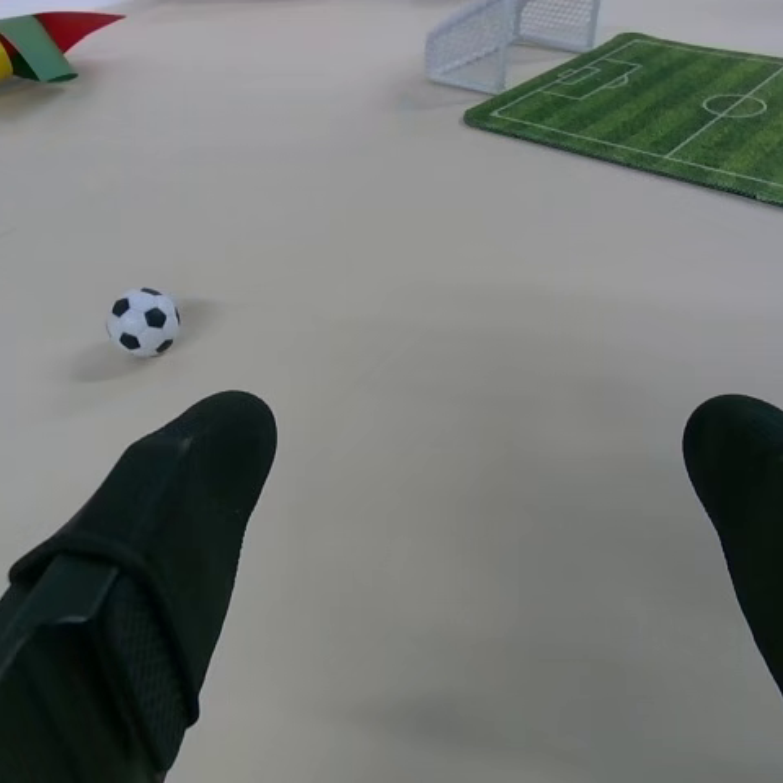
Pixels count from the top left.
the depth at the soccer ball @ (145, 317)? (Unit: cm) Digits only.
21
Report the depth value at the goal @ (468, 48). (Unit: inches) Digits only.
17
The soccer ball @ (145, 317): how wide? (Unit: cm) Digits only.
2
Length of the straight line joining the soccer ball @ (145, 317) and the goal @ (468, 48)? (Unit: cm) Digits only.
33
